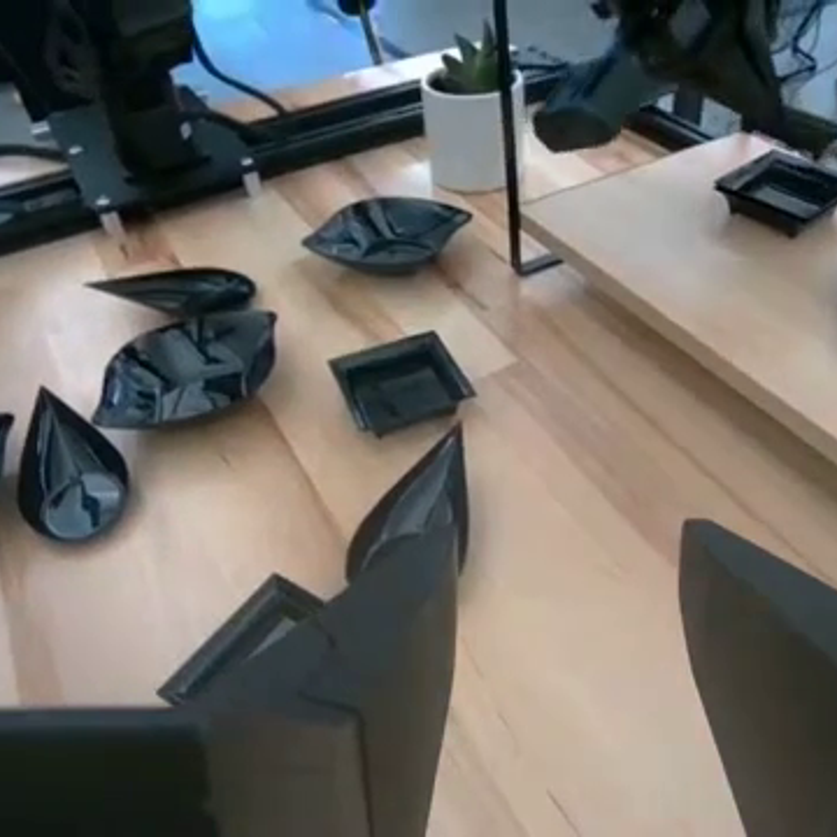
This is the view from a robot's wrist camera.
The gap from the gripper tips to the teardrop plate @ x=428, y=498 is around 22.3 cm.
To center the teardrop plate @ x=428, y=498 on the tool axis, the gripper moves 4.3 cm left and 9.0 cm down.
